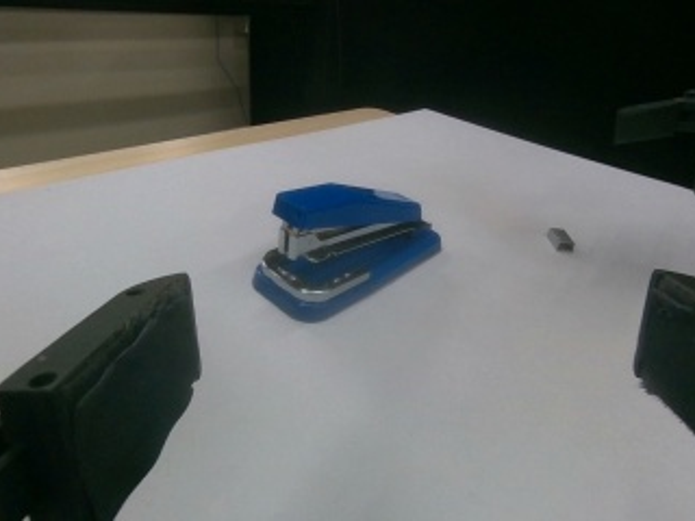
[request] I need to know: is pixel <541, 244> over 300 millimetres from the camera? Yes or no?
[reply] yes
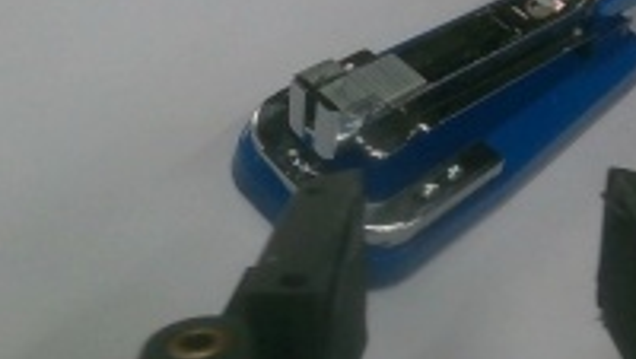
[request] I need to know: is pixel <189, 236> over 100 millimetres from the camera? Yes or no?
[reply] yes
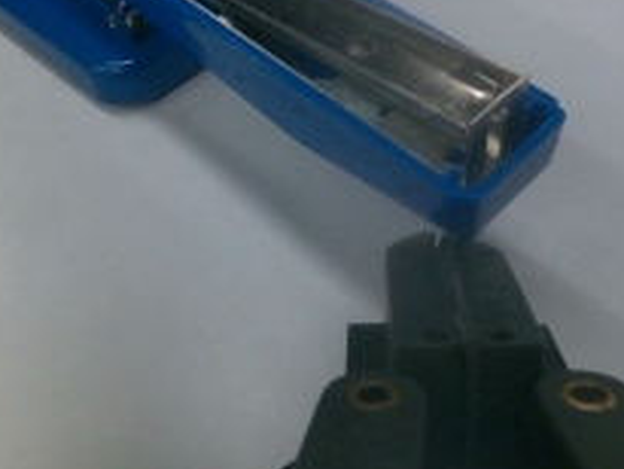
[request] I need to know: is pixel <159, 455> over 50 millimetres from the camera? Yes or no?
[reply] yes
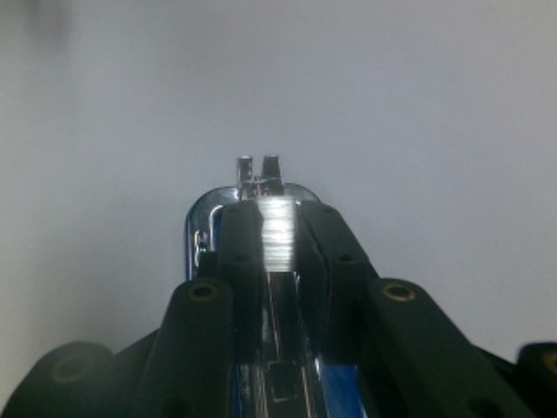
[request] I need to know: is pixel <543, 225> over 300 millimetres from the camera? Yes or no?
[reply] no
